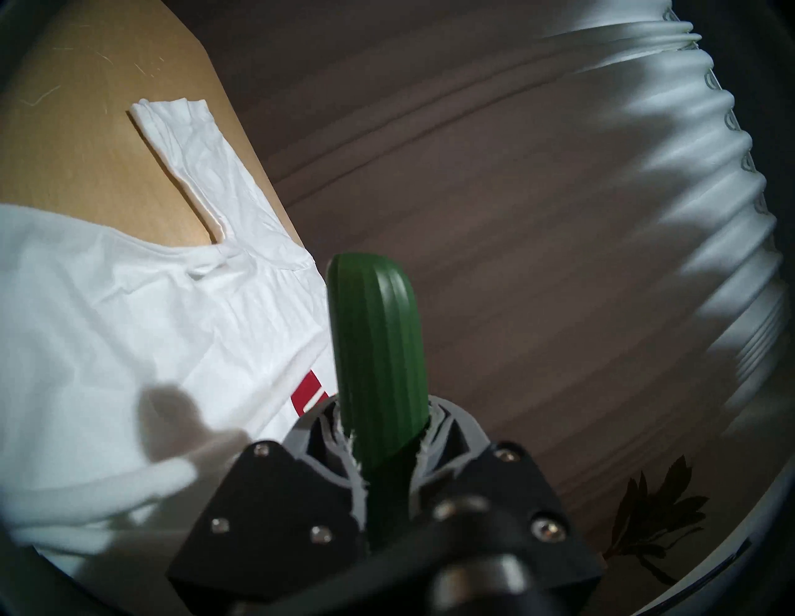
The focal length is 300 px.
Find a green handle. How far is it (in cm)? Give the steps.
Position in the image: (379, 365)
Endpoints: (339, 403), (427, 394)
Span in the image = √((427 − 339)² + (403 − 394)²) = 88 px
True span ≈ 2.8 cm
Depth = focal length × true span ÷ span in the image = 300 × 2.8 ÷ 88 = 9.5 cm
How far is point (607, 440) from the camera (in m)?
1.09
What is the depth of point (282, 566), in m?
0.05
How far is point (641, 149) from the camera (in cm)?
98.9
